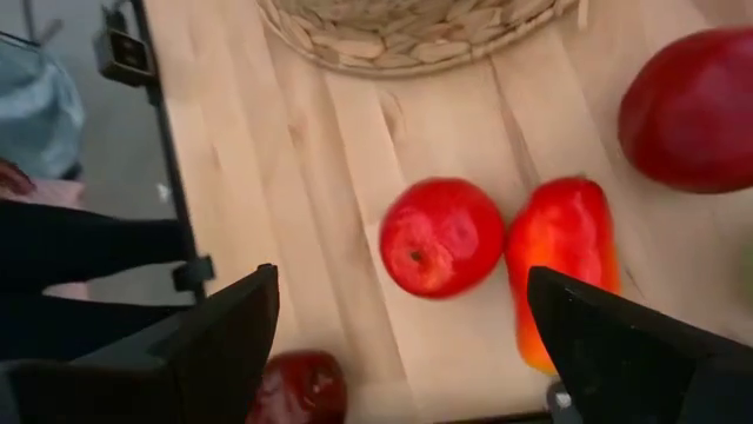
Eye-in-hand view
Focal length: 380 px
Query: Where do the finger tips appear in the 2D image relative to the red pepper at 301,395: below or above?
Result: Above
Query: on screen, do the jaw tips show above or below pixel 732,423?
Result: Above
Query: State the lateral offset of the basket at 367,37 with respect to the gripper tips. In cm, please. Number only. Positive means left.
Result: 1.5
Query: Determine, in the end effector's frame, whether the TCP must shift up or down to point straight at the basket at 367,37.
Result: up
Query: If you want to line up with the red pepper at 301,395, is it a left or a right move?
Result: left
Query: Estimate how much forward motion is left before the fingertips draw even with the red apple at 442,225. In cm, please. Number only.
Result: 11.0
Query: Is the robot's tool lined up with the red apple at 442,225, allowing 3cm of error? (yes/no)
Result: No
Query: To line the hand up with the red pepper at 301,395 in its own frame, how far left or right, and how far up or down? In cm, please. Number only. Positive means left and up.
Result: 6.2, -16.2
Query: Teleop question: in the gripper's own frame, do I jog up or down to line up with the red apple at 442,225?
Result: down
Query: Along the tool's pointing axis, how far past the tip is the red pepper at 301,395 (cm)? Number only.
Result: 11.3
